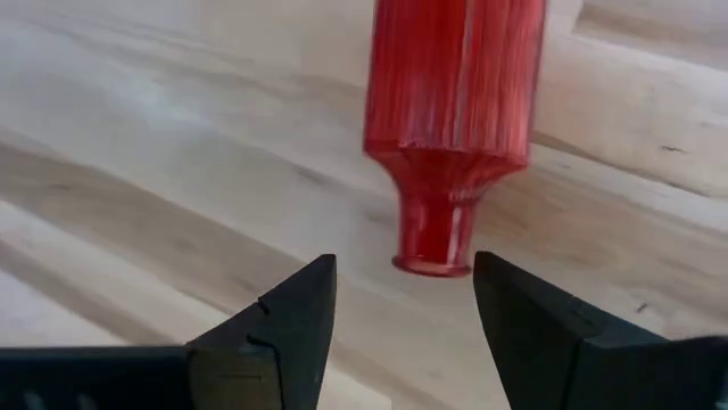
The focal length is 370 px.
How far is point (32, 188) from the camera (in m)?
0.23
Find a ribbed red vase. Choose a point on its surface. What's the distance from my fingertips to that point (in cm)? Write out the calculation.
Where the fingertips would meet: at (407, 267), depth: about 10.9 cm
Ribbed red vase: at (456, 49), depth: about 10.3 cm
Forward = object depth - fingertip depth = 10.3 - 10.9 = -0.6 cm
Right of the fingertips: about 1.3 cm
Down from the fingertips: about -6.2 cm
Straight-line distance = sqrt(forward^2 + right^2 + down^2) = sqrt((-0.6)^2 + 1.3^2 + (-6.2)^2) = 6.4 cm
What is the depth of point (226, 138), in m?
0.19
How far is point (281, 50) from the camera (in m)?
0.18
